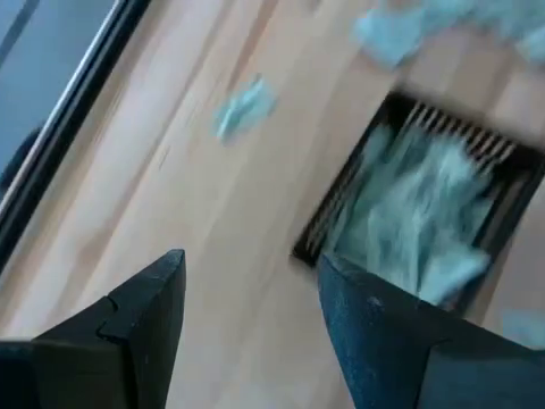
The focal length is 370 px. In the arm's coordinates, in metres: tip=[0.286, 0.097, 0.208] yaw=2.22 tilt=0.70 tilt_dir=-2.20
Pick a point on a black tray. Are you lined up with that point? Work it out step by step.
Black tray: at (514, 163)
Going straight down, the gripper lands at: (296, 308)
Error right in the image ≈ 0.159 m
Error up in the image ≈ 0.094 m
Image right, in the arm's axes = (cos(yaw), sin(yaw)) = (cos(2.22), sin(2.22)) = (-0.605, 0.797)
Image up, in the arm's axes = (-sin(yaw), cos(yaw)) = (-0.797, -0.605)
Move = error right × image right + error up × image up = 0.159 × (-0.605, 0.797) + 0.094 × (-0.797, -0.605) = (-0.171, 0.070) m
Target = tip + move = (0.286, 0.097) + (-0.171, 0.070) = (0.115, 0.167) m
Distance to move = √((-0.171)² + 0.070²) = 0.185 m
Lined up (within 0.02 m)? 0.185 ≥ 0.02, so no
